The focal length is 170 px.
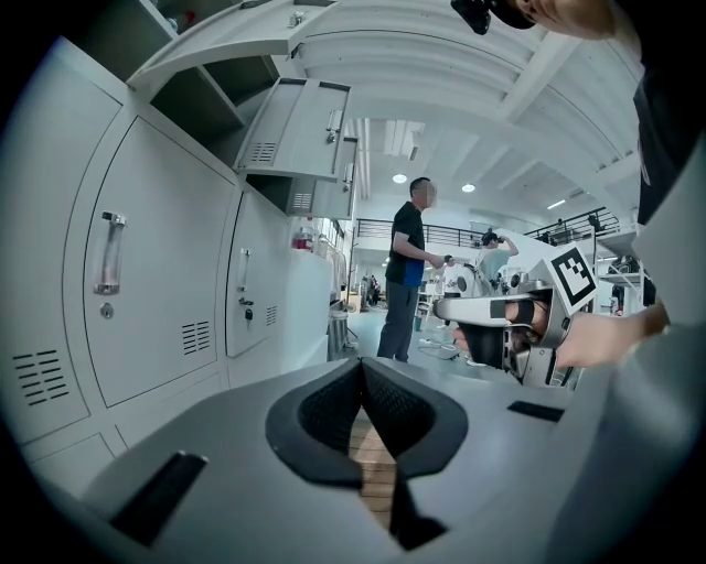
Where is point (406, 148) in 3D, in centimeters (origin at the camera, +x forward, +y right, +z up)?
(422.8, 157.1, 408.2)

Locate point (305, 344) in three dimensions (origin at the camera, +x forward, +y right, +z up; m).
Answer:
(0.797, -0.259, -0.331)

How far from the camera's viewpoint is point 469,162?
4176 mm

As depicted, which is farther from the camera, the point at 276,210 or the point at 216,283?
the point at 276,210

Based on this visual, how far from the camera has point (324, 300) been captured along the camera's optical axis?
105.6 centimetres

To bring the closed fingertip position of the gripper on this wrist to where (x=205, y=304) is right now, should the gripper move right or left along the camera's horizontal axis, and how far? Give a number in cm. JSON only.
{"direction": "left", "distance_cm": 33.1}

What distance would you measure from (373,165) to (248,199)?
6089mm

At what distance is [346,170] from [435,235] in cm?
635.0

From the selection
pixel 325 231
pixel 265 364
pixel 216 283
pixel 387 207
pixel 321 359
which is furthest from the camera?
pixel 387 207

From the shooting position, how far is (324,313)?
42.64 inches

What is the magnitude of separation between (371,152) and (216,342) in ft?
19.67

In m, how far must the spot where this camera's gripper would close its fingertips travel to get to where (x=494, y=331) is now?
0.16

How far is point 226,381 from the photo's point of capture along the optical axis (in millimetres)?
329

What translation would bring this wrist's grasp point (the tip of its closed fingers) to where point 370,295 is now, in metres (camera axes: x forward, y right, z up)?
(5.231, 0.462, -0.471)

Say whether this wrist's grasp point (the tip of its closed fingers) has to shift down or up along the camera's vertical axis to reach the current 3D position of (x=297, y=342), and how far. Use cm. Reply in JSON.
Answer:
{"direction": "down", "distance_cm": 23.8}

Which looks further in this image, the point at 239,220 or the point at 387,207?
the point at 387,207

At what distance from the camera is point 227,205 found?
0.31m

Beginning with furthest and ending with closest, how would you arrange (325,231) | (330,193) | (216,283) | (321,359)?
(325,231), (321,359), (330,193), (216,283)

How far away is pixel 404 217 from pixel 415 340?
216.6 cm

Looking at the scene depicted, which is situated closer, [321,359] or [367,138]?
[321,359]

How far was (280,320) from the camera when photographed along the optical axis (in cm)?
61.6

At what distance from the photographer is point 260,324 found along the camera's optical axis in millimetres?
483

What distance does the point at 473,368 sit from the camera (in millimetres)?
1702

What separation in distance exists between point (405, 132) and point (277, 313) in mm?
5552

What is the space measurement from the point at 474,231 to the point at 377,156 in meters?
4.87

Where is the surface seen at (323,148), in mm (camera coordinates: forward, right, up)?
(365, -84, 346)

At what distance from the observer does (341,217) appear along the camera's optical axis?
628 millimetres
